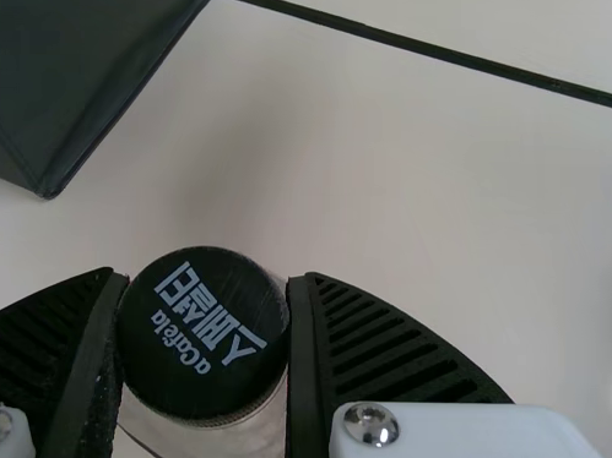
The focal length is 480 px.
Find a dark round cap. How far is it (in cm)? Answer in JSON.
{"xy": [201, 320], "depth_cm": 10.6}
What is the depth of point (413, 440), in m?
0.065
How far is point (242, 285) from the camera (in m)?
0.111
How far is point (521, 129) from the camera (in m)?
0.396
